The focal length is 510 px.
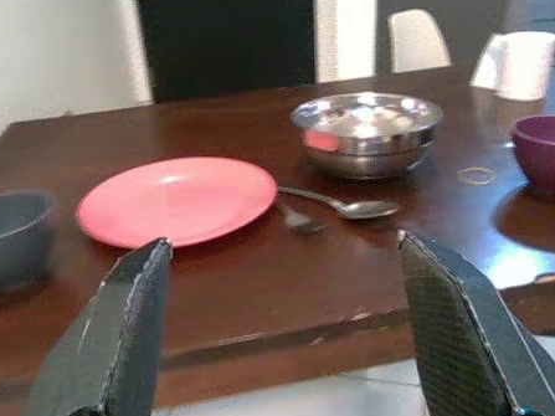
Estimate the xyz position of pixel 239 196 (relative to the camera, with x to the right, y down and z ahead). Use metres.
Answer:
(-0.043, -0.013, 0.558)

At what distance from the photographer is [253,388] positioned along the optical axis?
40.2cm

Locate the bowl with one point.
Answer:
(366, 131)

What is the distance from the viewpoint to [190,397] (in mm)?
392

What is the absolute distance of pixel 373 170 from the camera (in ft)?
1.838

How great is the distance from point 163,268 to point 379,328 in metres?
0.328

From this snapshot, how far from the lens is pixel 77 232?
0.520 meters

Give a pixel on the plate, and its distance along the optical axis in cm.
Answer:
(179, 200), 56.6 cm

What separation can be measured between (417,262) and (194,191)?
495mm

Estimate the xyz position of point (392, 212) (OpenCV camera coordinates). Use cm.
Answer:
(11.5, 0.4, 52.0)

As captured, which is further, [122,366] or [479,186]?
[479,186]

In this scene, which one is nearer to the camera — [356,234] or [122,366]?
[122,366]

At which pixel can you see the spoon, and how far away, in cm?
(338,205), 53.1 cm

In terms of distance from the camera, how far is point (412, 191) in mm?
561

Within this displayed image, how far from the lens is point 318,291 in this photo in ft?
1.389

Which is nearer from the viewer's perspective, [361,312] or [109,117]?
[361,312]

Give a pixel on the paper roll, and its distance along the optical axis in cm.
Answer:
[525, 63], 81.2 cm

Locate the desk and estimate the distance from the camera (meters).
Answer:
(251, 298), 0.419 meters

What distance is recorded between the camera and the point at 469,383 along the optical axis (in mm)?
79

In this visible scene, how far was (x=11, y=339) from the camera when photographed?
1.251 feet

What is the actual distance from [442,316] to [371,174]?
48.6cm

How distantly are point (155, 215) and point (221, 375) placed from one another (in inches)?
8.40
